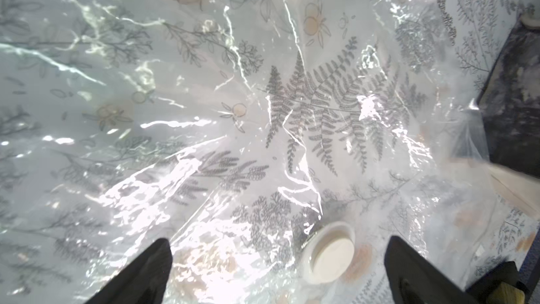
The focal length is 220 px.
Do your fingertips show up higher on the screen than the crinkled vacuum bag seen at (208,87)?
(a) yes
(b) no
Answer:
b
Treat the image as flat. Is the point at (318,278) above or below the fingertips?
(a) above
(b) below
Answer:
b
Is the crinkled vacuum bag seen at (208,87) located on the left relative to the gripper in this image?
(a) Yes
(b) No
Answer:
a
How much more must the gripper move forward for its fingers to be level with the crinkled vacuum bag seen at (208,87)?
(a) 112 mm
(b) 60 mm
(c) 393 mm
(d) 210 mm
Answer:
b
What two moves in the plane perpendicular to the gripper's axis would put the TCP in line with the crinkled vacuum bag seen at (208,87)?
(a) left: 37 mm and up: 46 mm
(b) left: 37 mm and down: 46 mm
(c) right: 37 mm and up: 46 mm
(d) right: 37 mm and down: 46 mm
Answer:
a
